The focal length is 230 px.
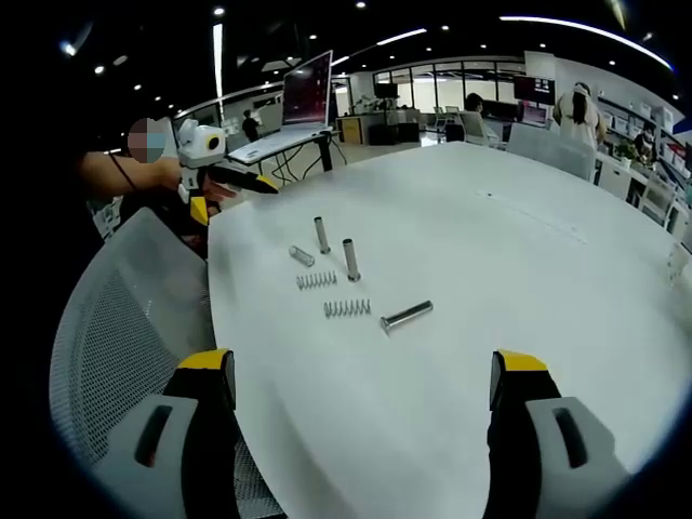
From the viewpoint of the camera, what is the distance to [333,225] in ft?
1.396

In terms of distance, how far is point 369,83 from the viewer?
5.040m

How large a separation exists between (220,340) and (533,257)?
0.454 metres

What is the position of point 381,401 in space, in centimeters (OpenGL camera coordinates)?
(2.2, -12.2, -16.6)

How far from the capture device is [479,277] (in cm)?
26.4

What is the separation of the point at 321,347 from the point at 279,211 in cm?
39.5

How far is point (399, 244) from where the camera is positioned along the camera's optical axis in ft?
1.135

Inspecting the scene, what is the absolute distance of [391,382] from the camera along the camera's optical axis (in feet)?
0.590

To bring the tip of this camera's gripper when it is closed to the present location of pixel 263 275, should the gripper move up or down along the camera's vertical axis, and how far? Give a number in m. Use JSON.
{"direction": "up", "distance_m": 0.035}

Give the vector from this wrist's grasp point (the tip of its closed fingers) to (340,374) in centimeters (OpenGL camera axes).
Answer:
(-1.8, -4.7, -6.7)

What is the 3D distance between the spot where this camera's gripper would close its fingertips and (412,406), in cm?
8.3

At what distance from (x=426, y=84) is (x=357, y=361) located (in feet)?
21.510

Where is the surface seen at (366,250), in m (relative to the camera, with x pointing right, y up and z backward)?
(0.016, 0.011, -0.346)

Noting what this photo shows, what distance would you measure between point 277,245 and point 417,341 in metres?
0.293

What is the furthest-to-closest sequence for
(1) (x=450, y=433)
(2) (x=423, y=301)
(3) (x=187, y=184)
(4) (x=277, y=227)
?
1. (4) (x=277, y=227)
2. (3) (x=187, y=184)
3. (2) (x=423, y=301)
4. (1) (x=450, y=433)

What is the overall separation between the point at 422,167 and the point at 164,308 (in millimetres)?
744

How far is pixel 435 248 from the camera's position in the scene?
12.81 inches

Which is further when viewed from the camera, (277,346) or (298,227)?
(298,227)

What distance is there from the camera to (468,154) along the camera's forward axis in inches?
31.56

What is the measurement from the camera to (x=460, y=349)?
0.632 ft

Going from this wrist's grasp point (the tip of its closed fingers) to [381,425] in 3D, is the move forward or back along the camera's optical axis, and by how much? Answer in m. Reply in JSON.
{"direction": "forward", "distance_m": 0.023}

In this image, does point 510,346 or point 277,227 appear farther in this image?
point 277,227

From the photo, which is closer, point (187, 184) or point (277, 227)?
point (187, 184)

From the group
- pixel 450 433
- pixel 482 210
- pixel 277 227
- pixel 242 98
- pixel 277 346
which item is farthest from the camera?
pixel 242 98

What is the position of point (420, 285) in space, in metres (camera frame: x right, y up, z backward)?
(0.079, -0.035, -0.270)

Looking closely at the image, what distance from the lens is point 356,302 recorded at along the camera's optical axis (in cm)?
26.5

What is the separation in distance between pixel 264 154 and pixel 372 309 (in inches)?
18.25
